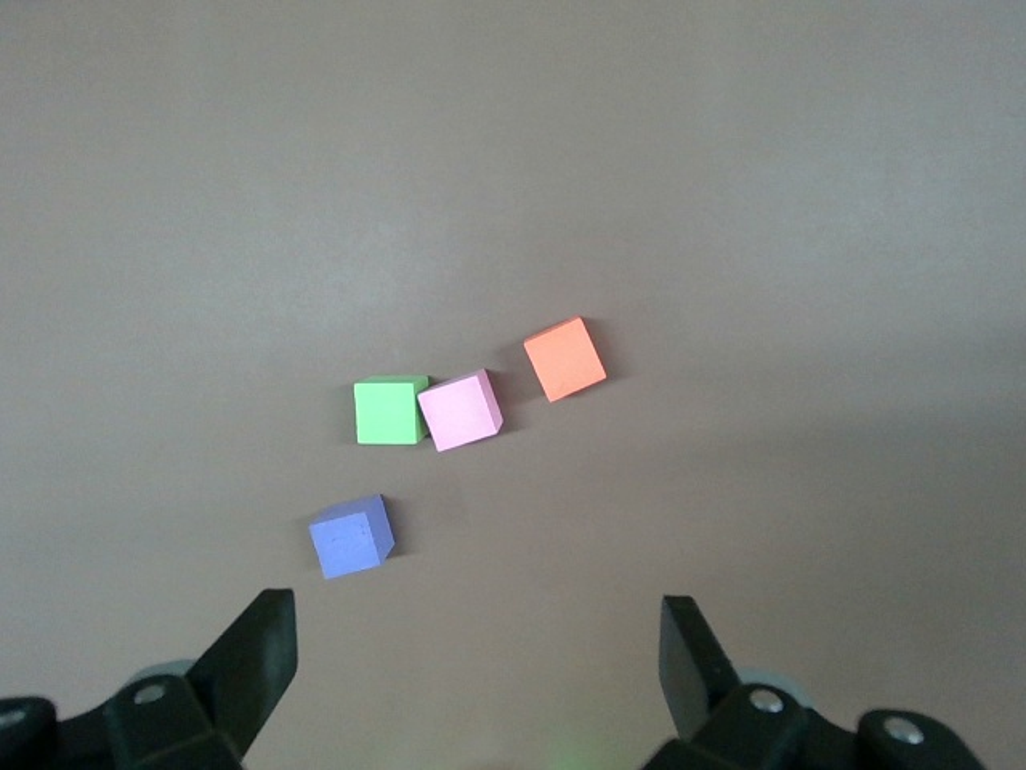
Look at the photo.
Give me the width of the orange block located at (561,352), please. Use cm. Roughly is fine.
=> 6
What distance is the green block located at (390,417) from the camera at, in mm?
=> 613
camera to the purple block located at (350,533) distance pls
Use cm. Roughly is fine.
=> 63
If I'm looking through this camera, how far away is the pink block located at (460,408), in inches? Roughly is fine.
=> 24
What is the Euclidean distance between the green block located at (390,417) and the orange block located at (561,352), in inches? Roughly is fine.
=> 7
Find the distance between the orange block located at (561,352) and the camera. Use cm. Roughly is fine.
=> 59
